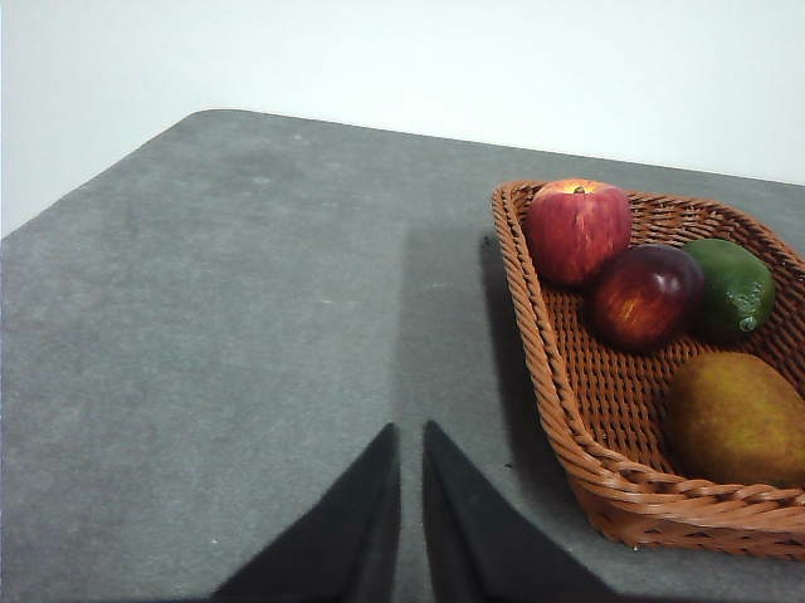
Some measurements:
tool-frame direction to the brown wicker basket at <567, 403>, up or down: down
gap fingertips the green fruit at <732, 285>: 29.0 centimeters
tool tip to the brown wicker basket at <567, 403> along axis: 9.1 centimeters
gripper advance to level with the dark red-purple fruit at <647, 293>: 19.6 centimeters
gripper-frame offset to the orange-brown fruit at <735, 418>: right by 14.0 centimeters, down by 6.4 centimeters and forward by 11.1 centimeters
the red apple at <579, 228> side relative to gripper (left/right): right
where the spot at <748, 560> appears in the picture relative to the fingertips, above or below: below
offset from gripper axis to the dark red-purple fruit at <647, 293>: right by 13.0 centimeters and down by 3.6 centimeters
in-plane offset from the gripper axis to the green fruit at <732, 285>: right by 18.8 centimeters and down by 3.9 centimeters
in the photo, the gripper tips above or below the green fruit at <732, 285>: below
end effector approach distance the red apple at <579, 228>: 25.1 centimeters
